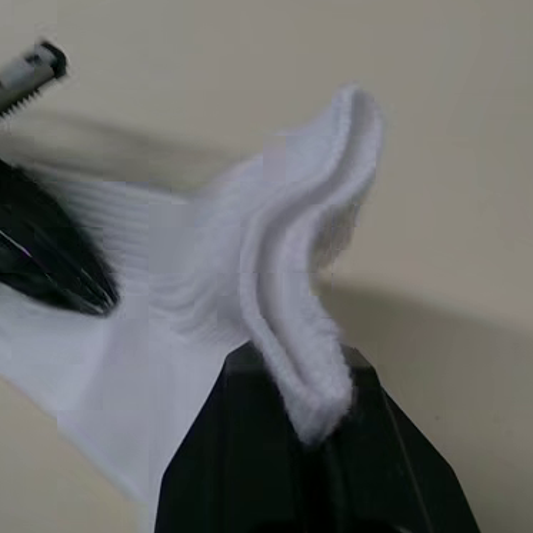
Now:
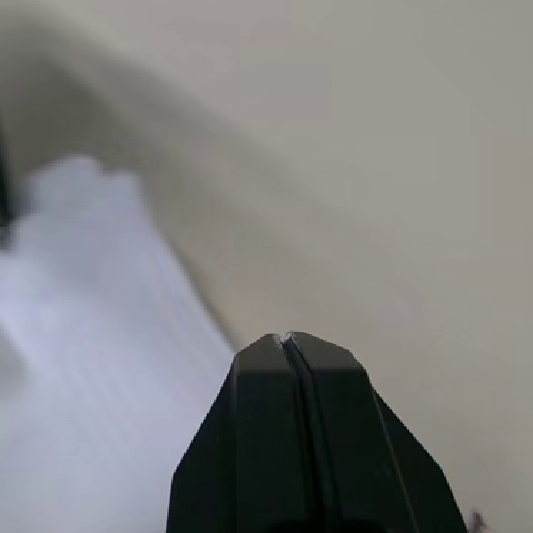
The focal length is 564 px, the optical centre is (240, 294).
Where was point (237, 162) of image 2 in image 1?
[131, 101]
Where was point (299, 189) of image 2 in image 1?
[178, 101]
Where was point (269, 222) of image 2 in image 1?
[163, 125]
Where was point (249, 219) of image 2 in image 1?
[150, 128]
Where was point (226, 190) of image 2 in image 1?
[129, 119]
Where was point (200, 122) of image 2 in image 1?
[98, 88]
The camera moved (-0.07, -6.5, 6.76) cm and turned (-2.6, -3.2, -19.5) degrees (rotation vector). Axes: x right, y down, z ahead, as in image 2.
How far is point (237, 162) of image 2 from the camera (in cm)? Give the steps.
Same point in image 1: (131, 101)
Lens distortion: small
With the camera's turn undone = (131, 101) rotated by (2.6, 3.2, 19.5) degrees = (237, 53)
Disparity in y = 53 − 162 = -109 px
Pixels from centre = 53 − 294 = -241 px
Depth = (focal length × move down − pixels from centre × move ahead) ÷ disparity = (564 × (-6.5) − (-241) × 6.76) ÷ (-109) = (-3666 − (-1629.16)) ÷ (-109) = -2036.84 ÷ (-109) = 18.7 cm
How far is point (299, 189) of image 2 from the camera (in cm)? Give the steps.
Same point in image 1: (178, 101)
Lens distortion: small
With the camera's turn undone = (178, 101) rotated by (2.6, 3.2, 19.5) degrees = (282, 68)
Disparity in y = 68 − 189 = -121 px
Pixels from centre = 68 − 294 = -226 px
Depth = (focal length × move down − pixels from centre × move ahead) ÷ disparity = (564 × (-6.5) − (-226) × 6.76) ÷ (-121) = (-3666 − (-1527.76)) ÷ (-121) = -2138.24 ÷ (-121) = 17.7 cm
